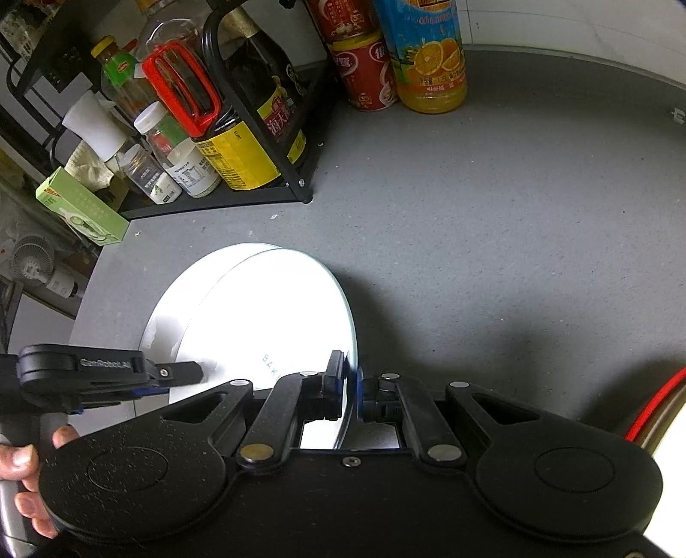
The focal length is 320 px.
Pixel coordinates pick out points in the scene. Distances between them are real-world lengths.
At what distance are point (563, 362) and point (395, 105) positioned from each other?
305mm

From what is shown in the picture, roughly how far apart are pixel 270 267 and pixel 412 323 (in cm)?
10.0

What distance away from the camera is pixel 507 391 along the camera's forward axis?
17.5cm

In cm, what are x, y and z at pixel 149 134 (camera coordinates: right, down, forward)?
(-21.3, -15.7, 26.4)

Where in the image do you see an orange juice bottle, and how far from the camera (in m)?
(433, 56), 0.232 m

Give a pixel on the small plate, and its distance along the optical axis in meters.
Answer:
[266, 318], 0.191 meters

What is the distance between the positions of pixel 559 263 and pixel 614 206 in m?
0.086

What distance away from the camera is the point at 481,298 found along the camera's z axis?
0.206m

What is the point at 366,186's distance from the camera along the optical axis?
27.9 cm

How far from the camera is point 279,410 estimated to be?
0.241 ft

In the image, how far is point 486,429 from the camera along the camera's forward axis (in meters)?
0.062

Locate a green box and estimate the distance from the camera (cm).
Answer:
(82, 206), 32.2 cm

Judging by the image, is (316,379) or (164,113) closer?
(316,379)

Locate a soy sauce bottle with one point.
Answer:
[253,142]

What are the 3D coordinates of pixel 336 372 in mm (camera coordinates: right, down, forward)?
(-5, 31, 110)

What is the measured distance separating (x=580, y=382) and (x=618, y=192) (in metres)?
0.172

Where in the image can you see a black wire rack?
[296, 172]

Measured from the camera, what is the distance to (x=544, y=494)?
0.039 meters

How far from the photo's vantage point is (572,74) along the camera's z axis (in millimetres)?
242

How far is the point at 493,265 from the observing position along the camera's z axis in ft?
0.698

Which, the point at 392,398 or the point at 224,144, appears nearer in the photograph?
the point at 392,398

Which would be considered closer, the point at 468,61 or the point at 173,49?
the point at 173,49

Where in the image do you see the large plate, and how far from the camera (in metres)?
(172,309), 0.216 metres
